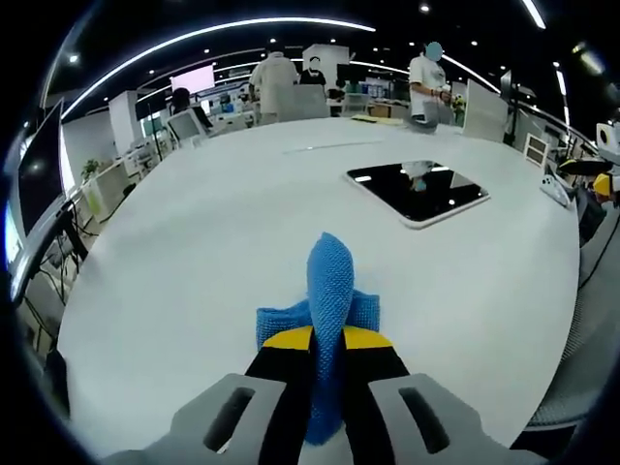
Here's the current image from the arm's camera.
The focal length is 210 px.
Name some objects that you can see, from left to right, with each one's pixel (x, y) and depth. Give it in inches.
- office chair: [185, 127], 55.2 in
- office chair: [305, 101], 56.5 in
- black monitor: [348, 73], 116.9 in
- office chair: [353, 104], 101.6 in
- office chair: [428, 124], 27.2 in

